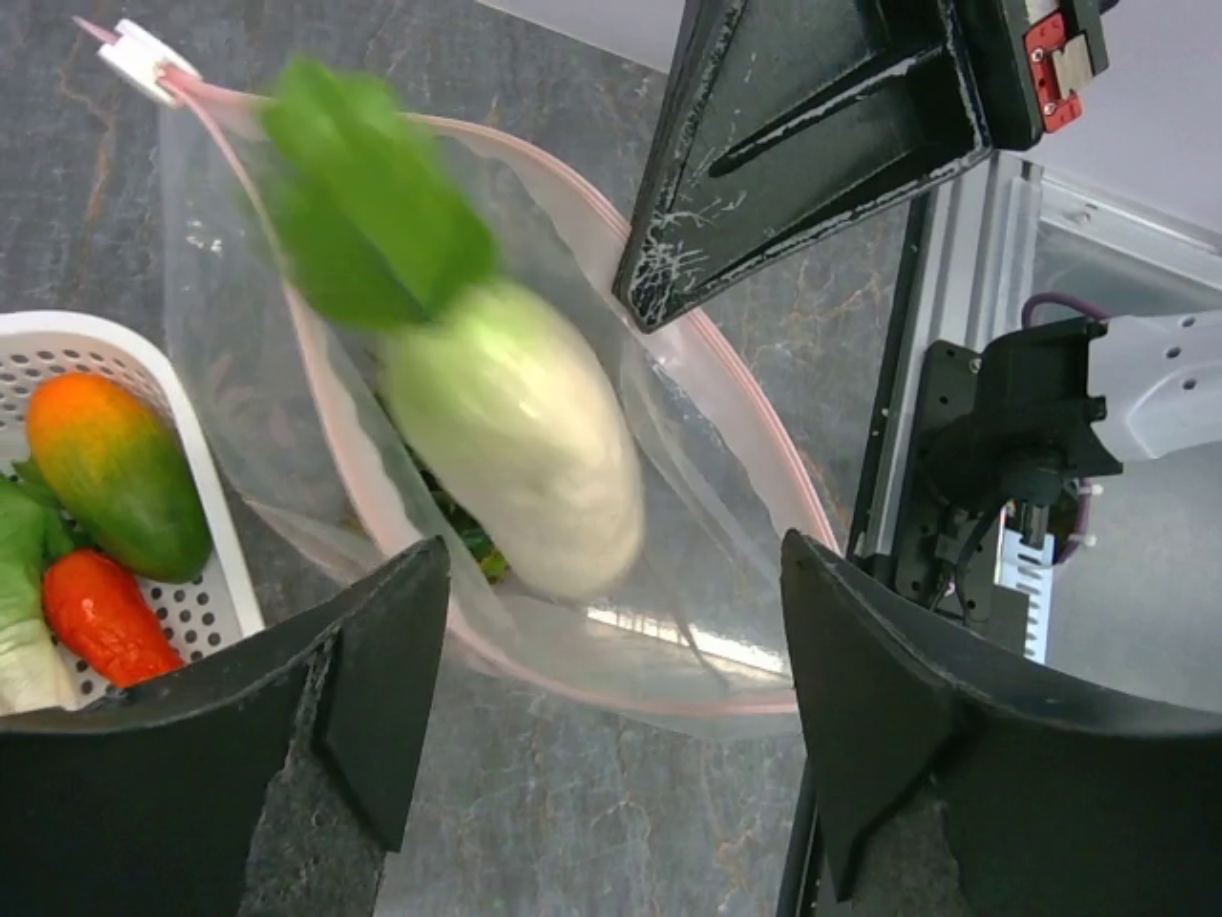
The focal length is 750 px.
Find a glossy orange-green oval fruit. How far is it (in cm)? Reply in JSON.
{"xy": [107, 457], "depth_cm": 36.7}
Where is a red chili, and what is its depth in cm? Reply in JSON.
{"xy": [100, 616], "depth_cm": 36.7}
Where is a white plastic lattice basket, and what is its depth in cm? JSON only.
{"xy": [210, 612], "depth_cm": 41.1}
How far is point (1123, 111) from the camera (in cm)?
57.3
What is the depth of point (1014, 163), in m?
0.636
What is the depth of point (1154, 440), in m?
0.369
